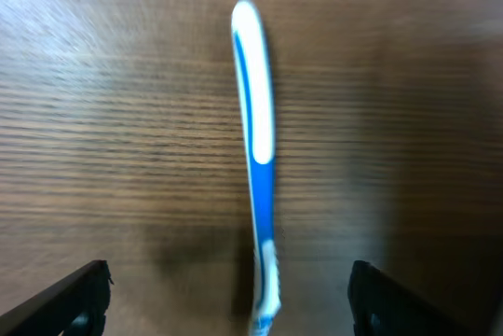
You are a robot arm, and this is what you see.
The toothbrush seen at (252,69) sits 0.066 metres from the gripper's fingertips.
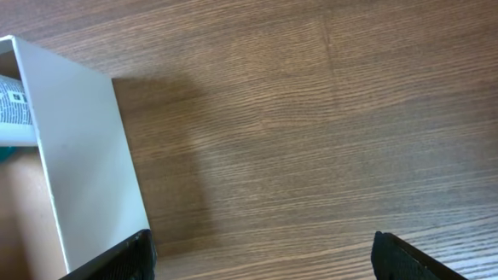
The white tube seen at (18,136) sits 0.216 metres from the gripper's fingertips.
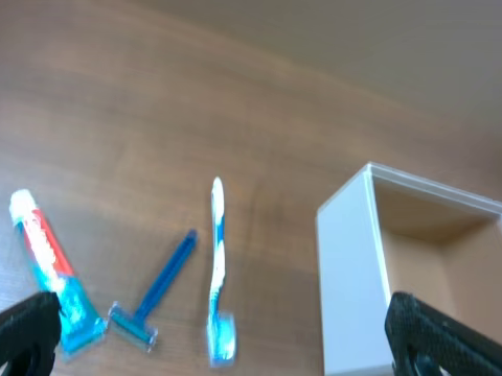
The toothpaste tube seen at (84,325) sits 0.225 metres from the gripper's fingertips.
